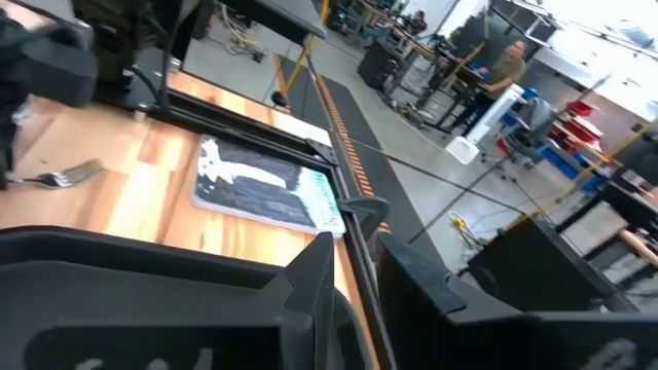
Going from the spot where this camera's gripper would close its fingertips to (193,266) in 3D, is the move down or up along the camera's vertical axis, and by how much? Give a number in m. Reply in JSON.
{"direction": "down", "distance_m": 0.058}

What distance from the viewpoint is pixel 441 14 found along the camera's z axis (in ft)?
14.984

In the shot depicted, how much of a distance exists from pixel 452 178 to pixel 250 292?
359.6 cm

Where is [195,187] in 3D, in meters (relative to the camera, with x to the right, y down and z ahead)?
(-0.161, 0.000, 0.411)

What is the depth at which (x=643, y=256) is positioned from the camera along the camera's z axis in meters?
1.871

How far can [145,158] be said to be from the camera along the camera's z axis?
41.7cm

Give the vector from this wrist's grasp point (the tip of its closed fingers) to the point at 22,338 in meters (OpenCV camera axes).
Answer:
(-0.221, 0.086, 0.119)

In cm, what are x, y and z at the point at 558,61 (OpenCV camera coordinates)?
(336.3, -182.6, 476.8)

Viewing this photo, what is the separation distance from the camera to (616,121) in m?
4.470

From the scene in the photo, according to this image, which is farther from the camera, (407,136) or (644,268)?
(407,136)

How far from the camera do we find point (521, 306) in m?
1.960

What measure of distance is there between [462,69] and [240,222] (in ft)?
13.131

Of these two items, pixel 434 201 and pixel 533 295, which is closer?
pixel 533 295

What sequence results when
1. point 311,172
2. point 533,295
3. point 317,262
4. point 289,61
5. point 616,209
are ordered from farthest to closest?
point 289,61
point 616,209
point 533,295
point 311,172
point 317,262

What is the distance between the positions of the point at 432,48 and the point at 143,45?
4.221 meters

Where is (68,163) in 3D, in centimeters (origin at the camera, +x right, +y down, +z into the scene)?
(-27.6, -2.5, 35.2)

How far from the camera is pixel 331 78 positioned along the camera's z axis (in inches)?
159.54

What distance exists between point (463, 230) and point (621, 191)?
1.089 m

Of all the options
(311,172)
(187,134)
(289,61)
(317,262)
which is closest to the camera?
(317,262)

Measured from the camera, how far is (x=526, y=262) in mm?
1954

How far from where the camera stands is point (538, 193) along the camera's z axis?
4376mm

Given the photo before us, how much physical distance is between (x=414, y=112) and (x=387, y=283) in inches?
176.88

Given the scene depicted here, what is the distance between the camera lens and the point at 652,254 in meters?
1.821

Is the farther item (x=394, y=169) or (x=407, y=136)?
(x=407, y=136)

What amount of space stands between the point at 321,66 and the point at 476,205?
8.176 ft

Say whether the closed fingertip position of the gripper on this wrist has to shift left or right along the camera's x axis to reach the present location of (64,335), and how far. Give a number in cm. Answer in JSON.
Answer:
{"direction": "left", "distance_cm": 3.8}

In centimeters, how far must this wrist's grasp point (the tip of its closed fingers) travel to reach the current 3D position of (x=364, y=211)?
44.1
